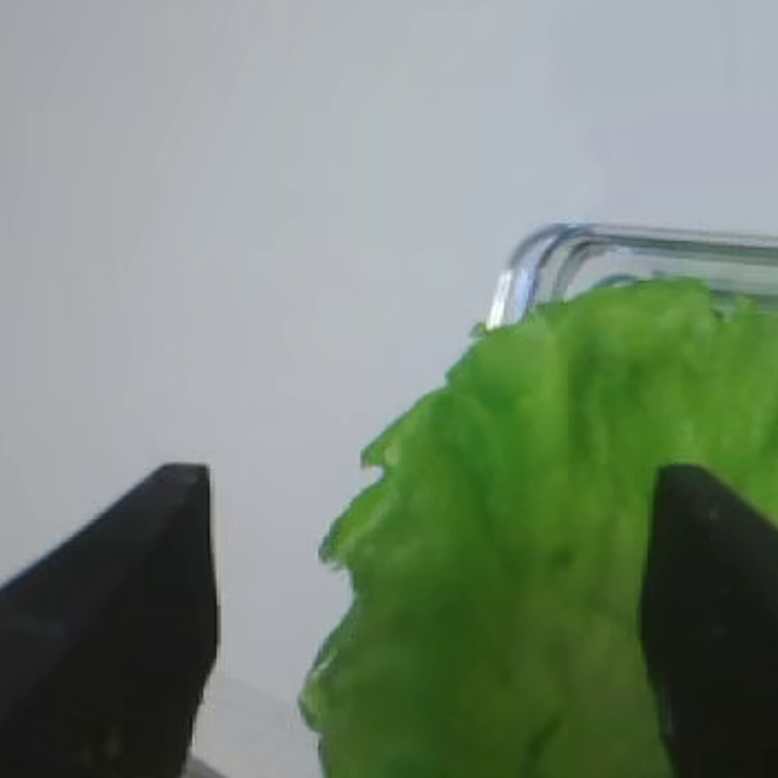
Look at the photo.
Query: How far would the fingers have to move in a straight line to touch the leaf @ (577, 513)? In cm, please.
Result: 4.2
